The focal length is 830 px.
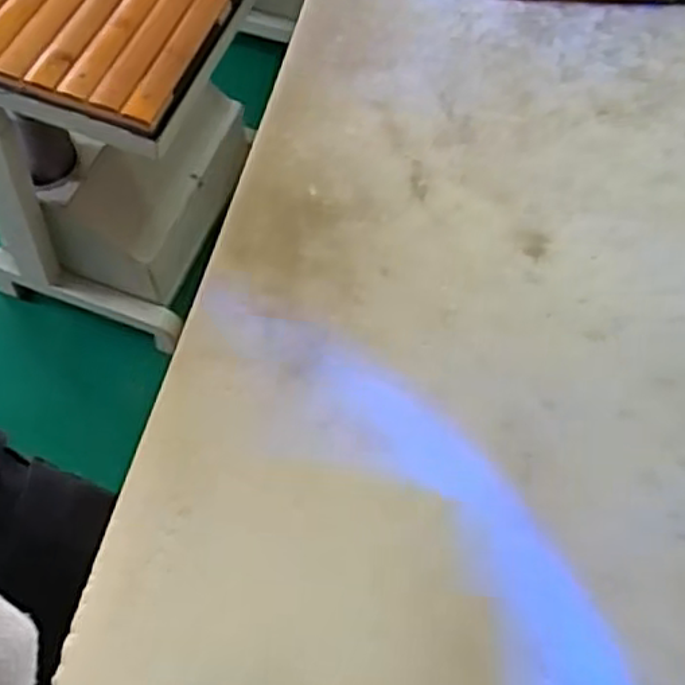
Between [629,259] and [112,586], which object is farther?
[629,259]

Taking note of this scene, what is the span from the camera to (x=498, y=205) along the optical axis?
434mm

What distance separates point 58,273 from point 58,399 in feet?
0.739

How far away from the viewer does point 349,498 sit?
349 millimetres

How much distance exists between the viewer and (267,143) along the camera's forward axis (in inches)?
17.19

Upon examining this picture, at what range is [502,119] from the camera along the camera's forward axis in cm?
46.7

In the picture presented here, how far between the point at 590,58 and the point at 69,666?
0.424m

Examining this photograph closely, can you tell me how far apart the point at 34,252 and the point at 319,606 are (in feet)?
2.839

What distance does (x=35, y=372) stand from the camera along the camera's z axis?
1238 mm

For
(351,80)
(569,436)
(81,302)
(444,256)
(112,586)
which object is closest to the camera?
(112,586)

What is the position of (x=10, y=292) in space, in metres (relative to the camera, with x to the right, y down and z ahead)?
(-0.488, -0.073, 1.193)

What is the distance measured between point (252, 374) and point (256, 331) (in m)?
0.022

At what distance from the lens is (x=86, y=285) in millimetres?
1123

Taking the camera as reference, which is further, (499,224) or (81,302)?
(81,302)

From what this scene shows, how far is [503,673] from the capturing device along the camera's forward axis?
1.067 ft

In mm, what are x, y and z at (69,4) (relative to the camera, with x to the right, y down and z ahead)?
(-293, -362, 854)

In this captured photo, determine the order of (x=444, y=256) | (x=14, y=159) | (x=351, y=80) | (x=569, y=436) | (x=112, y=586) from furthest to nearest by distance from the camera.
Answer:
(x=14, y=159)
(x=351, y=80)
(x=444, y=256)
(x=569, y=436)
(x=112, y=586)

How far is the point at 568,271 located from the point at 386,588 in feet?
0.600

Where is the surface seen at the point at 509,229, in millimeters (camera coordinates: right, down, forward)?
(86, -58, 430)

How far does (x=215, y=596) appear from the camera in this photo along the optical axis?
0.330 metres

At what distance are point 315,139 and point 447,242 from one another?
0.303 feet

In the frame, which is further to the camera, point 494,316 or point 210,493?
point 494,316

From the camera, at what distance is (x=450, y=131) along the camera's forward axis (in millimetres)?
456
